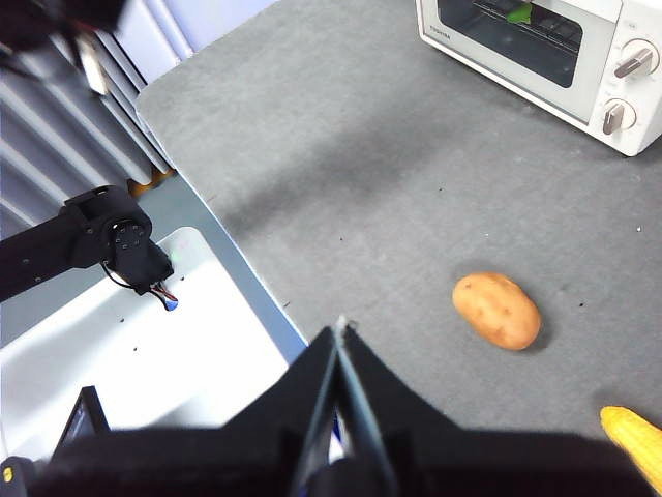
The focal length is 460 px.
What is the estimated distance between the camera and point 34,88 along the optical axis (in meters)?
1.36

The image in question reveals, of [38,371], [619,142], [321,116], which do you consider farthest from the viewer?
[321,116]

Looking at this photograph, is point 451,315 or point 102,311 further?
point 102,311

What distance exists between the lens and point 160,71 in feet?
4.90

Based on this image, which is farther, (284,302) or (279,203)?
(279,203)

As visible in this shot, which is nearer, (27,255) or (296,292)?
(27,255)

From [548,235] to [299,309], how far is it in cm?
30.5

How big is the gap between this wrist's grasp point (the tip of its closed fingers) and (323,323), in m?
0.42

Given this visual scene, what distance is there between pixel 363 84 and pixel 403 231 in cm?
28.2

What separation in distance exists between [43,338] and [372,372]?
0.66 metres

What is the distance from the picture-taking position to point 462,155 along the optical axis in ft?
2.05

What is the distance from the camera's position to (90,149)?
62.14 inches

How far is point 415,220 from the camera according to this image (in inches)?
23.31

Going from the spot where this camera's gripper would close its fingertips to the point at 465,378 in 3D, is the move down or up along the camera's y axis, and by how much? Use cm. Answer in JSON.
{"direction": "down", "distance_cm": 11.0}

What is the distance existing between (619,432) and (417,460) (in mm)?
438

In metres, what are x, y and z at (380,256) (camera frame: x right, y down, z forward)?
(0.051, 0.011, 0.578)

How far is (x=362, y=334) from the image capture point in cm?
53.3

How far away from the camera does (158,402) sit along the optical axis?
21.49 inches

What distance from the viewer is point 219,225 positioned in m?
0.66

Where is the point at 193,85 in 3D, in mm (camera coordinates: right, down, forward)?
(-257, -286, 828)

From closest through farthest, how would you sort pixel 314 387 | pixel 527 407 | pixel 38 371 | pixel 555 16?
pixel 314 387
pixel 527 407
pixel 555 16
pixel 38 371

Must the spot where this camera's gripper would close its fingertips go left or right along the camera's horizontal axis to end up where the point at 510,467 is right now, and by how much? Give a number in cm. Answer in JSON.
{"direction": "right", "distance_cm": 2.0}

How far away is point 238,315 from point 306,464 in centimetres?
51.6

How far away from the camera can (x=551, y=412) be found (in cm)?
45.1

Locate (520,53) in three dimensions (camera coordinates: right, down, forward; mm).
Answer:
(224, -239, 579)

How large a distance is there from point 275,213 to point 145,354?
0.24 m

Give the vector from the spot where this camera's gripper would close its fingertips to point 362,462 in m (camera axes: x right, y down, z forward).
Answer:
(0.004, 0.014, -0.047)
